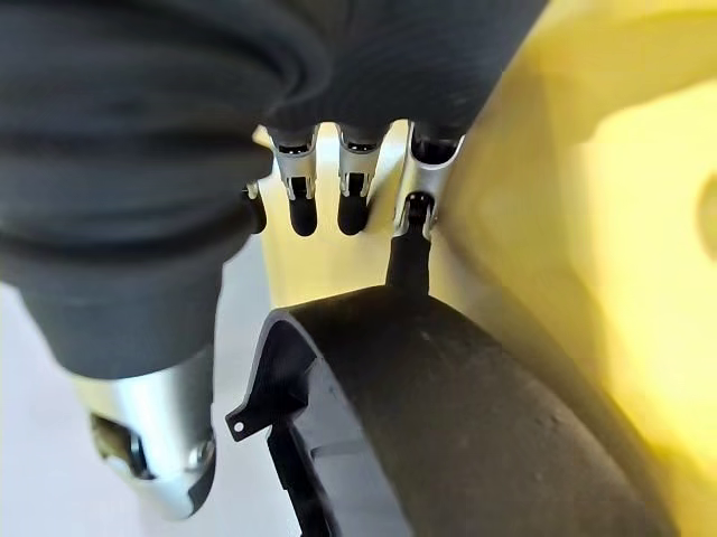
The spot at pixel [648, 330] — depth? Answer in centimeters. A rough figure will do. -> about 10 cm
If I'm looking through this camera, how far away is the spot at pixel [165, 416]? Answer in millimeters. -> about 74 mm
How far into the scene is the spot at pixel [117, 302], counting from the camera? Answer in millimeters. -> about 55 mm
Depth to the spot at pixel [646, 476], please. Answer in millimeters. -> about 103 mm
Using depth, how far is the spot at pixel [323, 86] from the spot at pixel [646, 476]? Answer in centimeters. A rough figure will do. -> about 14 cm
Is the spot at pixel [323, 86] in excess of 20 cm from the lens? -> nope
